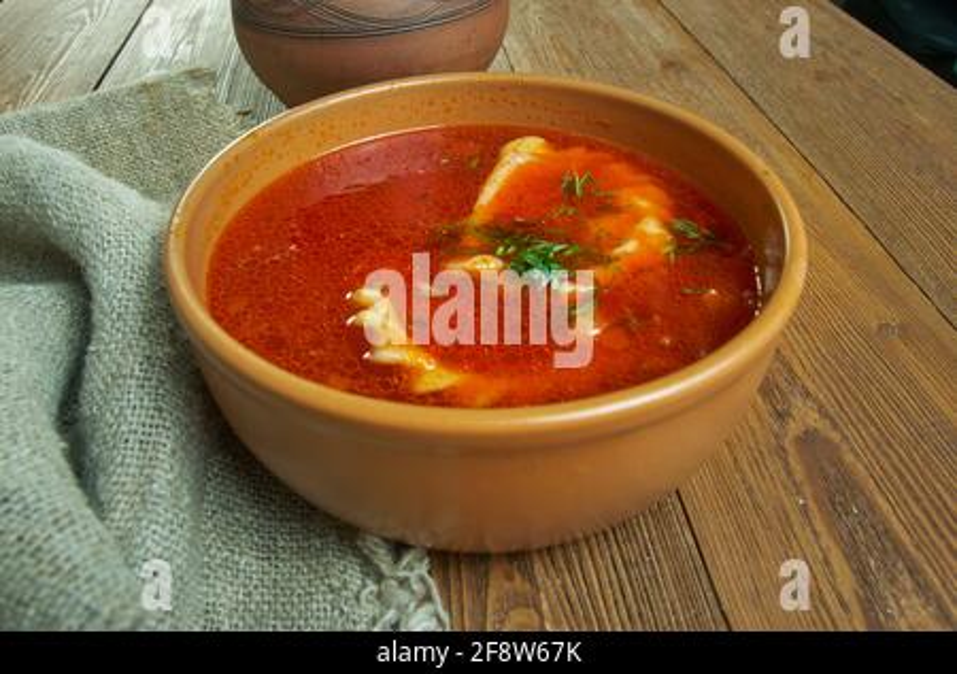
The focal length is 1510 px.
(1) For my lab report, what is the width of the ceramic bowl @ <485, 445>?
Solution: The real width of the ceramic bowl @ <485, 445> is roughly 5.8 inches.
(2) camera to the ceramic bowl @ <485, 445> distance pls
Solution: The ceramic bowl @ <485, 445> sits 13.9 inches from the camera.
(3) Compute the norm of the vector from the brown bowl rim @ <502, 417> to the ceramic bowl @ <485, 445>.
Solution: Going straight from the brown bowl rim @ <502, 417> to the ceramic bowl @ <485, 445> covers 0.3 inches.
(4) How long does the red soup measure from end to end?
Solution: The length of the red soup is about 6.3 inches.
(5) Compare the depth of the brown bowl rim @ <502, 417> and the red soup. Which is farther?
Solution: Between the brown bowl rim @ <502, 417> and the red soup, the object deeper in the scene is the red soup.
